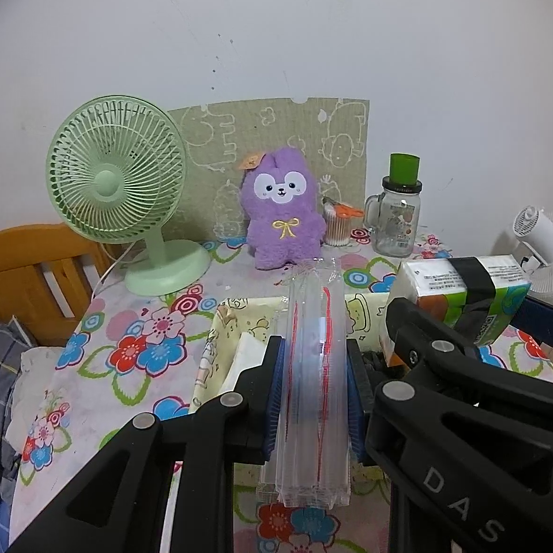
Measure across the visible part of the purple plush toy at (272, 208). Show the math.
Real size: about 12.1 cm
Endpoints: (248, 214), (316, 199)
Size in pixels = sqrt((316 - 248)^2 + (214 - 199)^2) = 70 px
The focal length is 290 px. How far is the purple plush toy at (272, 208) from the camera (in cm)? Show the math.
Distance = focal length * real size / size in pixels = 290 * 12.1 / 70 = 50.1 cm
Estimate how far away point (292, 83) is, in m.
0.460
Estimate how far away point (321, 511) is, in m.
0.181
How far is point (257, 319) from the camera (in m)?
0.272
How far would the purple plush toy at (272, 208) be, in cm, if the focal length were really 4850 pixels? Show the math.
Distance = focal length * real size / size in pixels = 4850 * 12.1 / 70 = 838.4 cm
